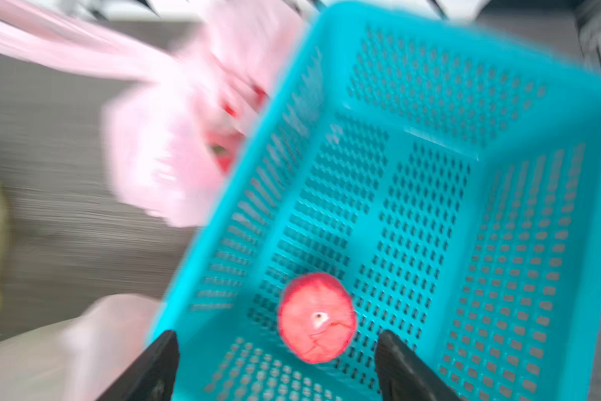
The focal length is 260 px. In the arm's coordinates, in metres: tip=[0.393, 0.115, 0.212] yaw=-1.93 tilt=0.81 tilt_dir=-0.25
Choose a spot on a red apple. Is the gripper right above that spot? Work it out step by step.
Red apple: at (316, 318)
Going straight down, the gripper lands at: (304, 314)
Gap right in the image ≈ 0.011 m
Gap up in the image ≈ -0.002 m
Image right, in the arm's axes = (cos(yaw), sin(yaw)) = (cos(-1.93), sin(-1.93)) = (-0.352, -0.936)
Image up, in the arm's axes = (-sin(yaw), cos(yaw)) = (0.936, -0.352)
Move = gap right × image right + gap up × image up = 0.011 × (-0.352, -0.936) + (-0.002) × (0.936, -0.352) = (-0.006, -0.010) m
Target = tip + move = (0.393, 0.115) + (-0.006, -0.010) = (0.387, 0.105) m
Distance to move = √((-0.006)² + (-0.010)²) = 0.012 m
Lined up (within 0.02 m)? 0.012 < 0.02, so yes
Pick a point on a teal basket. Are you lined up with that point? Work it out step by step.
Teal basket: at (521, 172)
Going straight down, the gripper lands at: (304, 314)
Gap right in the image ≈ 0.220 m
Gap up in the image ≈ 0.124 m
Image right, in the arm's axes = (cos(yaw), sin(yaw)) = (cos(-1.93), sin(-1.93)) = (-0.352, -0.936)
Image up, in the arm's axes = (-sin(yaw), cos(yaw)) = (0.936, -0.352)
Move = gap right × image right + gap up × image up = 0.220 × (-0.352, -0.936) + 0.124 × (0.936, -0.352) = (0.039, -0.250) m
Target = tip + move = (0.393, 0.115) + (0.039, -0.250) = (0.432, -0.135) m
Distance to move = √(0.039² + (-0.250)²) = 0.253 m
Lined up (within 0.02 m)? 0.253 ≥ 0.02, so no
